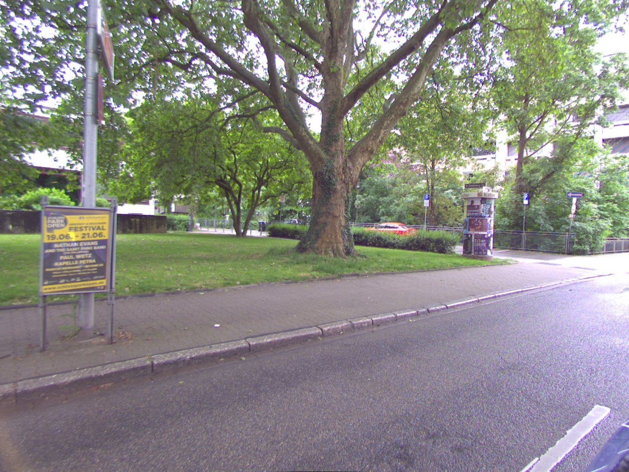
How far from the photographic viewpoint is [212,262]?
1074cm

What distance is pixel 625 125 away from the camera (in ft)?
124

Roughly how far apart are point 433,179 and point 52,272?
28982 mm

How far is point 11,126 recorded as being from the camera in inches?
456

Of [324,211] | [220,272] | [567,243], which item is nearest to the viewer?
[220,272]

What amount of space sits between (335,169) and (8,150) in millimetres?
10341

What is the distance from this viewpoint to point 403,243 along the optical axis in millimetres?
22011

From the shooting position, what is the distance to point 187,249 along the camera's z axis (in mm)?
14774

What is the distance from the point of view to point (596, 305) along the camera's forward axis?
796cm

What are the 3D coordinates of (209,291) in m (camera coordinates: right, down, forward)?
(-2.06, 1.04, 7.69)

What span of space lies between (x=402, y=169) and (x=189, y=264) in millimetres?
28118

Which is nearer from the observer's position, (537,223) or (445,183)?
(537,223)

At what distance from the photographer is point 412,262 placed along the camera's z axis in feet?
41.3

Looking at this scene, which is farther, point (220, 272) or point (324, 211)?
point (324, 211)

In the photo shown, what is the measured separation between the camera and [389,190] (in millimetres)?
38885

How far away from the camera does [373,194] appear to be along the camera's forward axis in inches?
1356

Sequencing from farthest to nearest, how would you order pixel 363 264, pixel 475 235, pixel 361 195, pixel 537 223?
1. pixel 361 195
2. pixel 537 223
3. pixel 475 235
4. pixel 363 264

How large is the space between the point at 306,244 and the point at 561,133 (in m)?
20.5

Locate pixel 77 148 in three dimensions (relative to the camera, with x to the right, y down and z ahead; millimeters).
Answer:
(-8401, -2996, 13933)

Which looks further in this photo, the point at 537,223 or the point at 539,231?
the point at 537,223

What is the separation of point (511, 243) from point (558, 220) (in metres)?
4.27

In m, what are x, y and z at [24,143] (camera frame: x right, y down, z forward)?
(-9.41, -2.90, 12.79)

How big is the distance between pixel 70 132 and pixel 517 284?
49.8 feet
